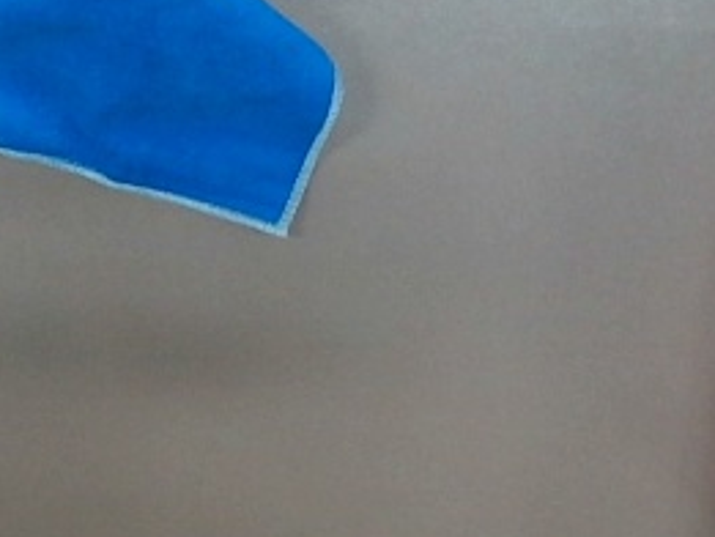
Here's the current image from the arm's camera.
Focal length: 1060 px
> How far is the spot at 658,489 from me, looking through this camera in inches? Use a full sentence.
From the viewpoint of this photo, the spot at 658,489 is 24 in away.
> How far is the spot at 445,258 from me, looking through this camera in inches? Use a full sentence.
From the viewpoint of this photo, the spot at 445,258 is 23 in away.
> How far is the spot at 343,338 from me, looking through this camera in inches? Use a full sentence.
From the viewpoint of this photo, the spot at 343,338 is 23 in away.
